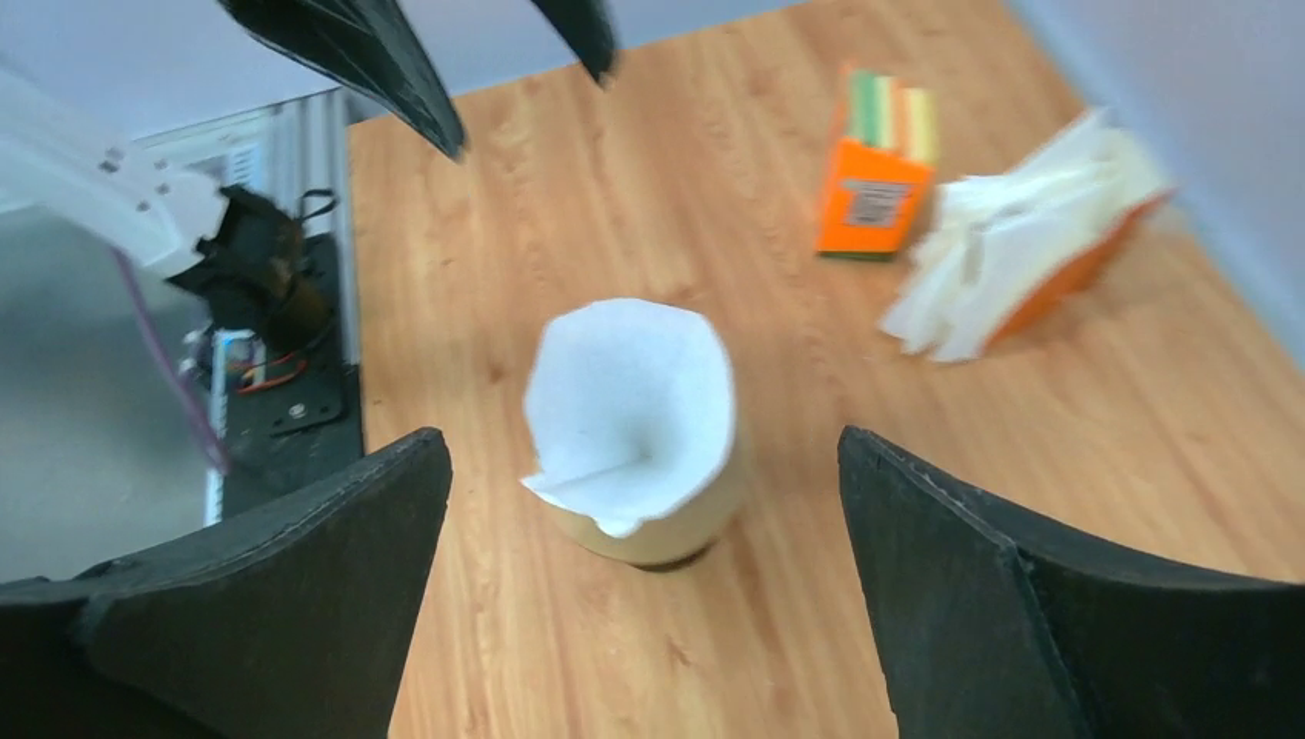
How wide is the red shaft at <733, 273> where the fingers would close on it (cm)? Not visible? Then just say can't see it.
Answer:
can't see it
